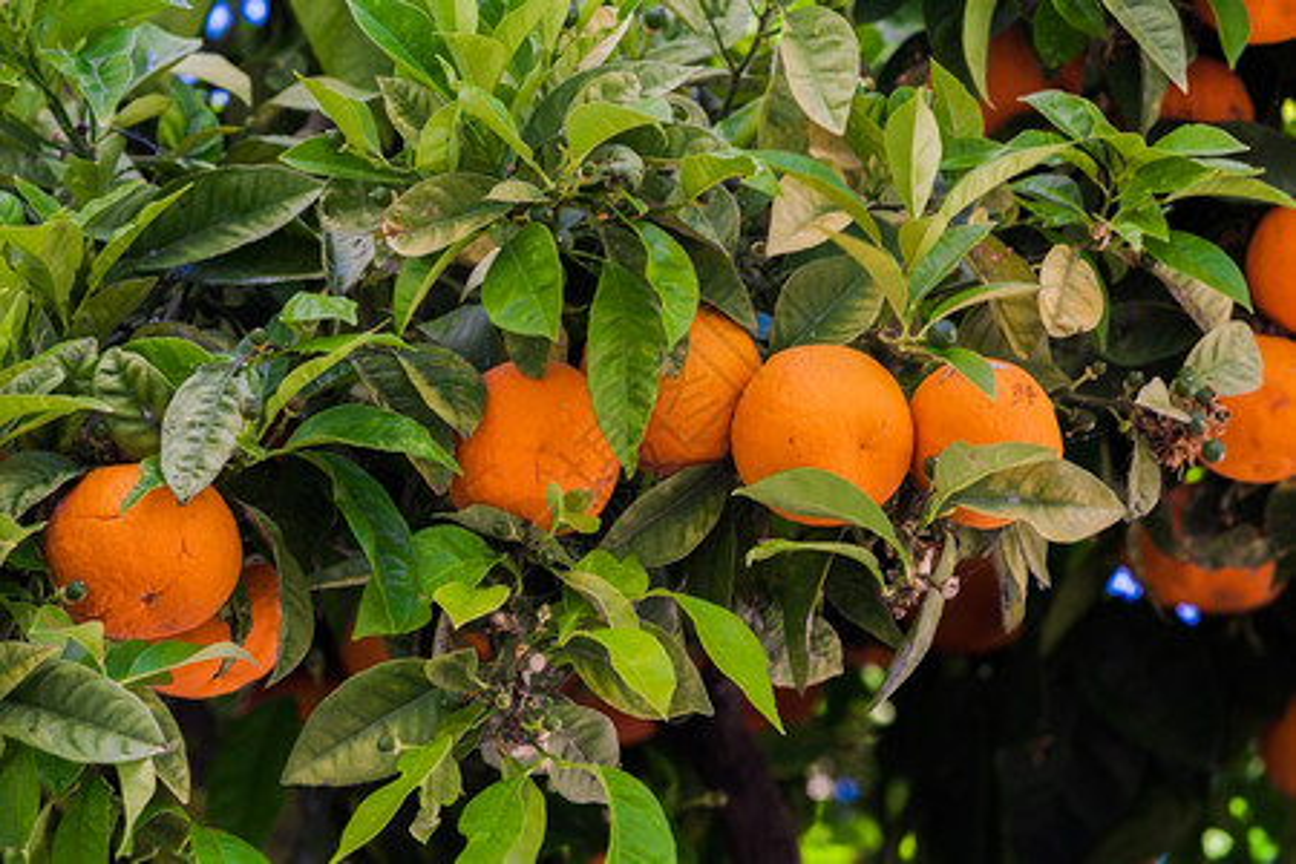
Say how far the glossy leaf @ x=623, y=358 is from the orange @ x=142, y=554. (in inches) My estimate is 7.7 in.
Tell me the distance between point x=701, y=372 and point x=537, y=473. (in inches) I get 3.0 in.
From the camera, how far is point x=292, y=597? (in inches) Approximately 44.9 in.
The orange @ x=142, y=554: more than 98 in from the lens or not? No.
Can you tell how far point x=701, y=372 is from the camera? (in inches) Depth: 45.7 in.
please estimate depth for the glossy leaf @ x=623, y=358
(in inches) It's 44.2 in away.
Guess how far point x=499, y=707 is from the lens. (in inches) 43.2 in, roughly.
